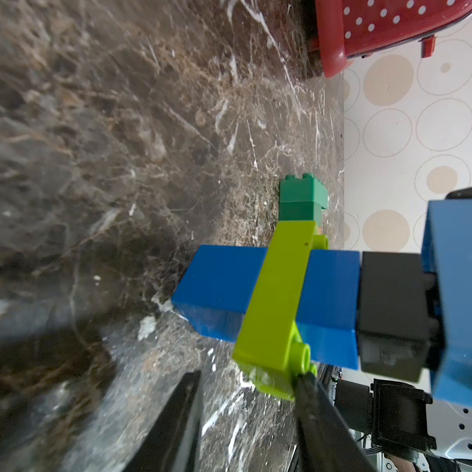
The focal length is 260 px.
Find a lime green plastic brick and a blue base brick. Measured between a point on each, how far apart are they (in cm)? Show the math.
Lime green plastic brick: pixel (272, 353), depth ~ 8.7 cm
Blue base brick: pixel (327, 310), depth ~ 9.0 cm
Gap in the image plane ~ 2.3 cm
Depth gap = 9.0 - 8.7 = 0.3 cm
Distance = sqrt(gap in the image plane**2 + depth gap**2) = sqrt(2.3**2 + 0.3**2) = 2.3 cm
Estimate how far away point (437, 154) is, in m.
0.602
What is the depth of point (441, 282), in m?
0.083
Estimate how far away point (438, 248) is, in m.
0.093
